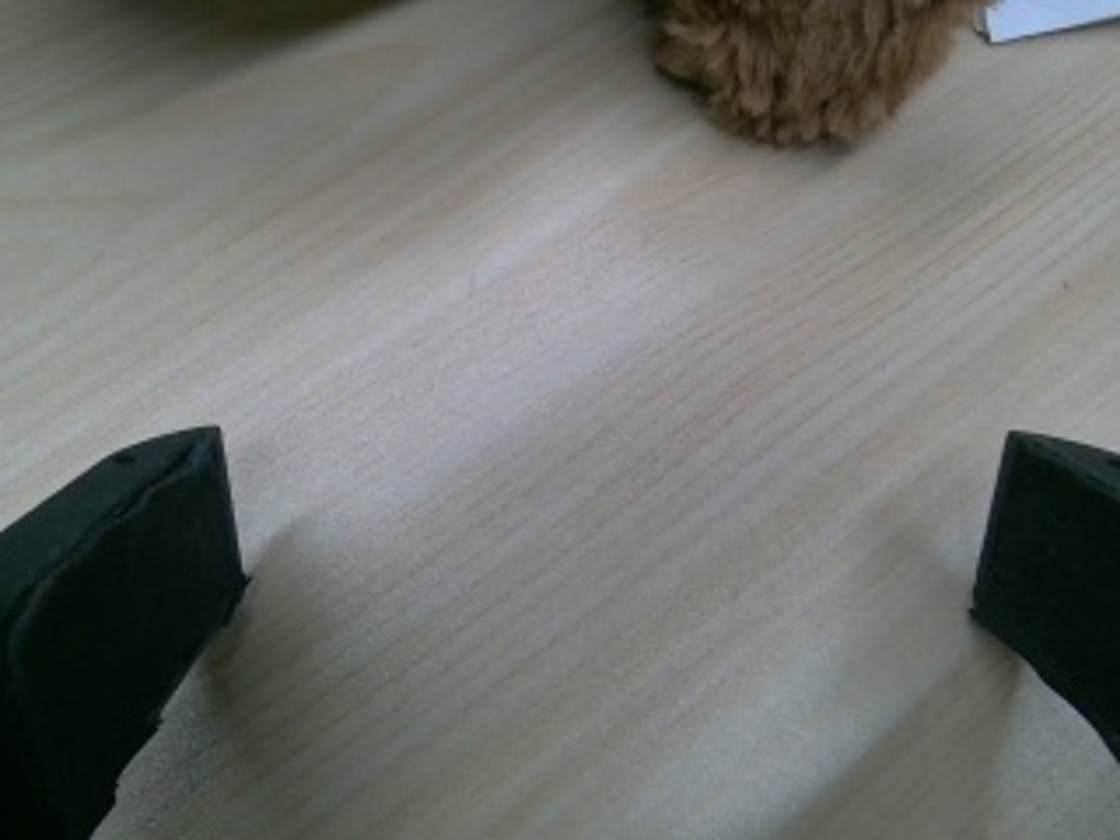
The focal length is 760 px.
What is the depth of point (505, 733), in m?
0.091
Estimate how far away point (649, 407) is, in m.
0.109
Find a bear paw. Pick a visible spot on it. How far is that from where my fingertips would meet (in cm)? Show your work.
Where the fingertips would meet: at (603, 471), depth ≈ 11.4 cm
Bear paw: at (803, 64), depth ≈ 11.3 cm
Forward = object depth - fingertip depth = 11.3 - 11.4 = -0.1 cm
Right of the fingertips ≈ 3.0 cm
Down from the fingertips ≈ -6.1 cm
Total distance = √(forward² + right² + down²) = √((-0.1)² + 3.0² + (-6.1)²) = 6.8 cm
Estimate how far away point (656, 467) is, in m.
0.105
